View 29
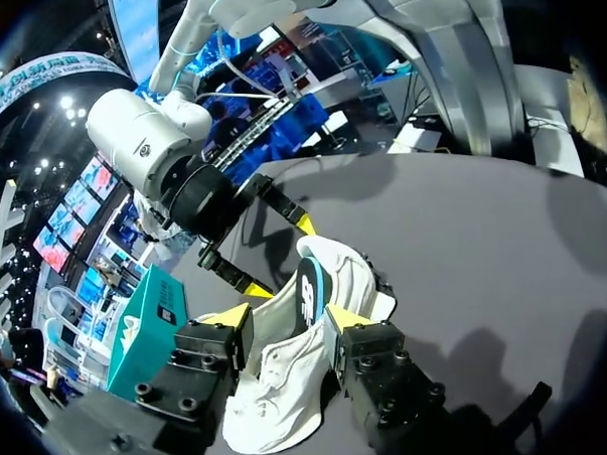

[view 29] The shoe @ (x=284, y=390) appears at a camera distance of 0.143 metres.
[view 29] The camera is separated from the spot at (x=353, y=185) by 0.420 metres.
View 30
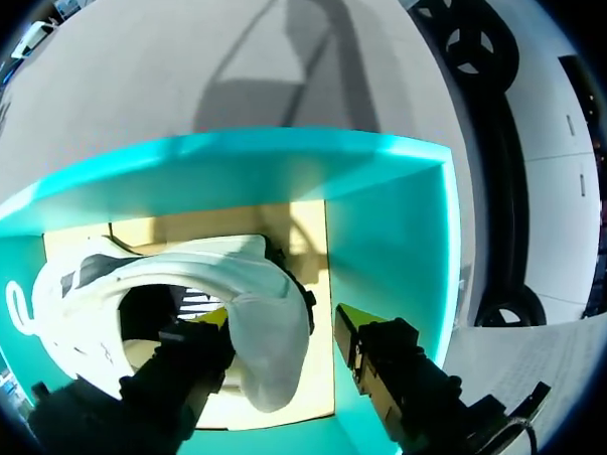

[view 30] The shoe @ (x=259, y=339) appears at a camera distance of 0.065 metres.
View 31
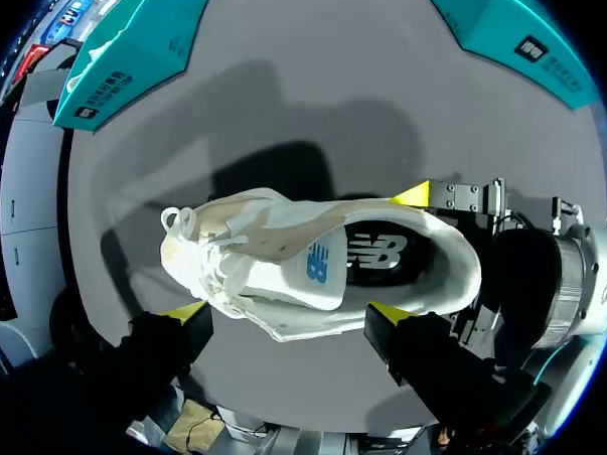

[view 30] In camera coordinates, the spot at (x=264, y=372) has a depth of 0.060 metres.
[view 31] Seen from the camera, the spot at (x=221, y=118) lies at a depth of 0.223 metres.
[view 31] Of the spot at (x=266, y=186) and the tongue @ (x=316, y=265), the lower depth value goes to the tongue @ (x=316, y=265).
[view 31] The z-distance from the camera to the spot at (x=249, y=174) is 0.224 metres.
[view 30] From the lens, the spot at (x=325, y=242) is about 0.198 metres away.
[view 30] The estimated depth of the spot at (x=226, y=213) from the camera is 0.174 metres.
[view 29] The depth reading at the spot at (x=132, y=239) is 4.926 metres.
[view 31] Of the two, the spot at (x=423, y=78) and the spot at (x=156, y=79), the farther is the spot at (x=156, y=79).
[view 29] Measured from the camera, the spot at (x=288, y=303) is 0.221 metres away.
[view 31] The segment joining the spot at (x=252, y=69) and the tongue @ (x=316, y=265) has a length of 0.246 metres.
